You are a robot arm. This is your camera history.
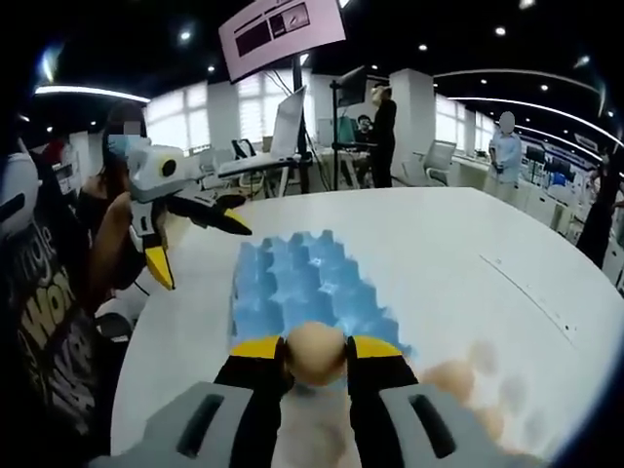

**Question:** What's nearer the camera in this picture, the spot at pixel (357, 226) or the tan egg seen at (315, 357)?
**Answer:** the tan egg seen at (315, 357)

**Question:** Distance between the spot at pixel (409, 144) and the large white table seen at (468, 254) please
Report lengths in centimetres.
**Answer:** 398.8cm

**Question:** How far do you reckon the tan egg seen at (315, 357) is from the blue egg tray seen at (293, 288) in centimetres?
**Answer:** 12.3cm

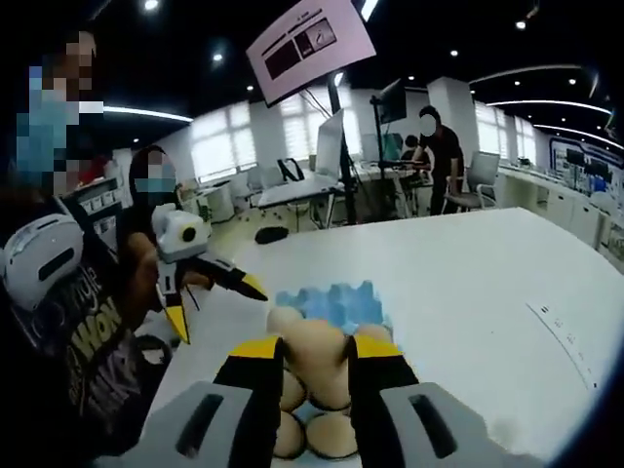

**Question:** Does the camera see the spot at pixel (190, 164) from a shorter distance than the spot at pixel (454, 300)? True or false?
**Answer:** false

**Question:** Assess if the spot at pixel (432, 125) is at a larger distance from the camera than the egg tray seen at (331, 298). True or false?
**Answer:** true

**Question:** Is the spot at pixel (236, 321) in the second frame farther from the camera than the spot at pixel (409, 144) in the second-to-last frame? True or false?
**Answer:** false

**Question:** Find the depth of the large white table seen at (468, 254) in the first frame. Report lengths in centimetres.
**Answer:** 30.7cm

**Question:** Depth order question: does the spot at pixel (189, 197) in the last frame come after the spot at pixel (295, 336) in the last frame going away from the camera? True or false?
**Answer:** true

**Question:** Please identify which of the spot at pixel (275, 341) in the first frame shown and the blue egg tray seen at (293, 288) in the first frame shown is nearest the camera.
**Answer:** the spot at pixel (275, 341) in the first frame shown

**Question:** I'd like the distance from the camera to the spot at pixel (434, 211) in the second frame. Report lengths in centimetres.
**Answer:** 218.8cm

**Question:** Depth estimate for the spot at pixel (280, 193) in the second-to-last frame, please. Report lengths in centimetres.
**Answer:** 204.2cm

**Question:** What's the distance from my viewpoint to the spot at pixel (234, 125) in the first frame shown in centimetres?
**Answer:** 352.2cm

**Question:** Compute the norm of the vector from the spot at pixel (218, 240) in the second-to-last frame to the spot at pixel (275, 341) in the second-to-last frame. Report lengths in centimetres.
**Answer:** 34.5cm

